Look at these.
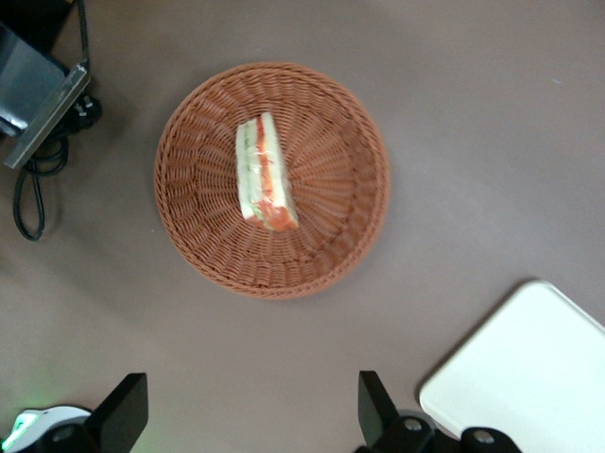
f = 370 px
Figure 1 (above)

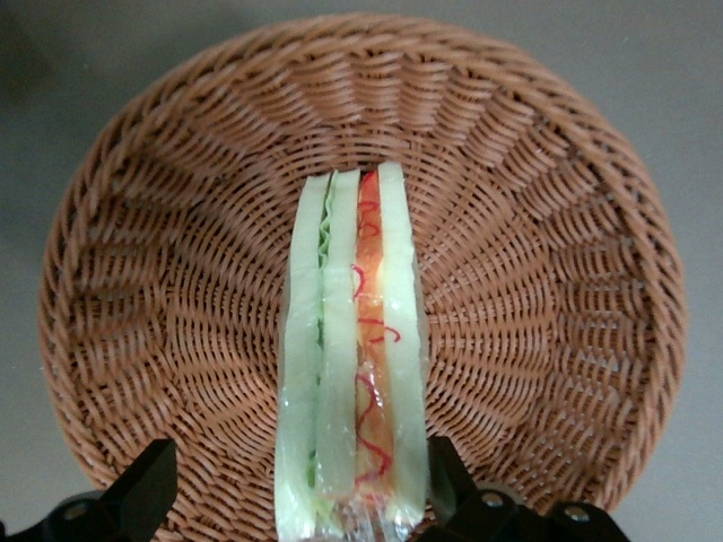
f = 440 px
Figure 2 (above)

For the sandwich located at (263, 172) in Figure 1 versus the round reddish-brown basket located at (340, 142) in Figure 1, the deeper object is the round reddish-brown basket.
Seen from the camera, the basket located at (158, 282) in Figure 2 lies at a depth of 0.23 m.
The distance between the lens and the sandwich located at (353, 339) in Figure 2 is 0.15 m.
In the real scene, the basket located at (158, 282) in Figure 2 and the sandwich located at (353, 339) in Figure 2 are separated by 0.13 m, point to point.
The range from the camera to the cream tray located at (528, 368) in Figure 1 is 0.55 m.
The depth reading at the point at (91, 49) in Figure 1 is 0.48 m.
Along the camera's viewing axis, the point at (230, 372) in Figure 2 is 0.25 m out.
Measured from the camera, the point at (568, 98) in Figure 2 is 0.17 m away.
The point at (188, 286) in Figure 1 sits 0.55 m from the camera.
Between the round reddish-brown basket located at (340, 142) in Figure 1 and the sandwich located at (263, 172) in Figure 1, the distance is 0.13 m.
